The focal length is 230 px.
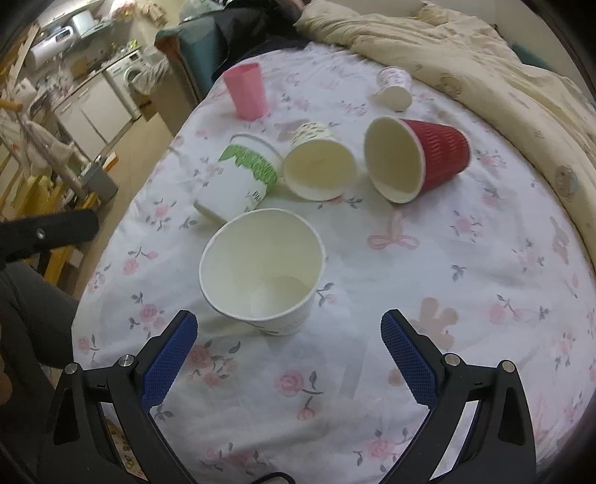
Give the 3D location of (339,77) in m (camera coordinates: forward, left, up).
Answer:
(0.387, -0.111, 0.369)

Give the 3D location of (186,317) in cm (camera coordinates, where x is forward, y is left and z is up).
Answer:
(10.0, 5.0, -3.4)

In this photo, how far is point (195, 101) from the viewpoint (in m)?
0.463

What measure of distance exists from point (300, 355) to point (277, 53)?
0.765 meters

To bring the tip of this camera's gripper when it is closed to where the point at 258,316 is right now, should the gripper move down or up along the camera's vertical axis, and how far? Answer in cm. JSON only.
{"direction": "down", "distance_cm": 2.1}

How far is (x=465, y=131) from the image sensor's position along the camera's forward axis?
0.250 meters

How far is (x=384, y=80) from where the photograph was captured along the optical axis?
0.290m

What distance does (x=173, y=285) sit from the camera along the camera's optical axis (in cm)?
20.5

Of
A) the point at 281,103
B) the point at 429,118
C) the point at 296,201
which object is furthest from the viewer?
the point at 281,103

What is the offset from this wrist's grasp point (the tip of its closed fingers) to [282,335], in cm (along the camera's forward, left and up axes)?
(4.6, 0.6, -3.4)

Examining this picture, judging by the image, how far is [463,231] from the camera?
0.620ft

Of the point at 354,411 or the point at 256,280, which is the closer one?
the point at 354,411

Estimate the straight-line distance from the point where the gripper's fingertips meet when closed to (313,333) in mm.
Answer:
58

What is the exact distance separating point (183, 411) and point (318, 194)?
24.2cm

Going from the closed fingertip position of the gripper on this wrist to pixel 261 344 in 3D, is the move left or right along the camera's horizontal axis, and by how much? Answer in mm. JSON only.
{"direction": "left", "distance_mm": 23}

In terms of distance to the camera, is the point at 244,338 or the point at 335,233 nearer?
the point at 244,338

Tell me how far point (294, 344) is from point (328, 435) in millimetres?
79

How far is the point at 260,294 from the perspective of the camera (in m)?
0.196

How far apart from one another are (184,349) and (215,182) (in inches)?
5.76

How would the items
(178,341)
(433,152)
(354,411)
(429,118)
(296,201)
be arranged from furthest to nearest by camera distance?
(429,118) > (296,201) > (433,152) > (354,411) > (178,341)

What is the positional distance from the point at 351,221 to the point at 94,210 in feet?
5.506

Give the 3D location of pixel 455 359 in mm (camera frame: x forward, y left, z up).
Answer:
(62, -63, -42)

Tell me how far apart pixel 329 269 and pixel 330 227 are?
4.4 cm

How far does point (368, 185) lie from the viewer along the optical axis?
239mm

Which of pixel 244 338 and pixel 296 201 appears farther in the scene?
pixel 296 201

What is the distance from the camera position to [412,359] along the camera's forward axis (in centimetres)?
7.4

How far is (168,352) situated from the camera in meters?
0.079
